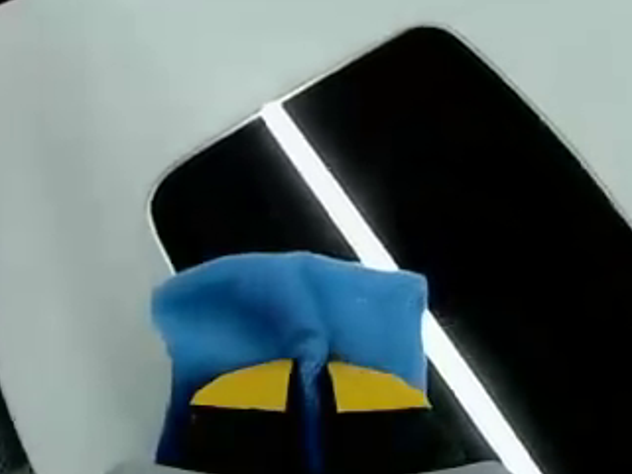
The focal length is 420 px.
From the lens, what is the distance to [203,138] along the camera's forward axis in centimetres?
17.4

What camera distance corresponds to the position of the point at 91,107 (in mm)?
186

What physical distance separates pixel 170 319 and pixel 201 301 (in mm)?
13

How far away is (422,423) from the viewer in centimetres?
7.8

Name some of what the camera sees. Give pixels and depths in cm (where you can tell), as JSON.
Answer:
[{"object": "blue cleaning cloth", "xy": [286, 311], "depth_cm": 12.8}, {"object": "mirror", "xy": [503, 266]}]

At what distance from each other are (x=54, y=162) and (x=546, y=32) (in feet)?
0.868

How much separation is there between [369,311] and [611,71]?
17.8cm

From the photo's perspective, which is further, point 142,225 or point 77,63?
point 77,63

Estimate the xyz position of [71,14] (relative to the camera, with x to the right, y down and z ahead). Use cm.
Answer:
(-16.2, -14.3, 21.3)

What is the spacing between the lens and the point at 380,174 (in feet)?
0.512

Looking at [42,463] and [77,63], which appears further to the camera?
[77,63]

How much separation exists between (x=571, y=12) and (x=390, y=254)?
17.8 centimetres

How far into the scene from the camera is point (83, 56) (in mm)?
198

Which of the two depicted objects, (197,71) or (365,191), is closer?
(365,191)

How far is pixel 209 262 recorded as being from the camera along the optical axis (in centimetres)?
13.8

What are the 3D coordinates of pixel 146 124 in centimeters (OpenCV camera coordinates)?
(-7.9, -5.1, 17.9)

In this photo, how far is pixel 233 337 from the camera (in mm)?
129

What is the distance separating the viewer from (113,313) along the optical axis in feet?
0.507
